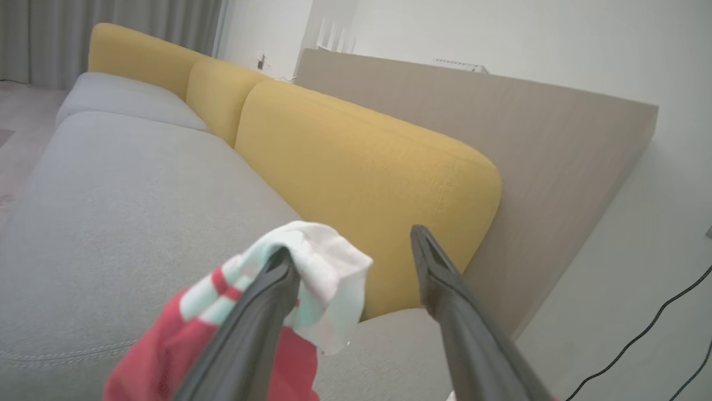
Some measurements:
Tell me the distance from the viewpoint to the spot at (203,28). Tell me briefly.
Approximately 277.3 cm.
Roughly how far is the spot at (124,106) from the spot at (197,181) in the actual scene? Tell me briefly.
Somewhere around 84.6 cm.
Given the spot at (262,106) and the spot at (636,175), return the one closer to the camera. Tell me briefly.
The spot at (636,175), by the look of it.
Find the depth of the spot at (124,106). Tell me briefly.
Close to 112.7 cm.
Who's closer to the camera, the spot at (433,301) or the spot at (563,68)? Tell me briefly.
the spot at (433,301)
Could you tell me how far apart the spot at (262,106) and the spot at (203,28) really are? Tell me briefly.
Straight line: 254.2 cm.
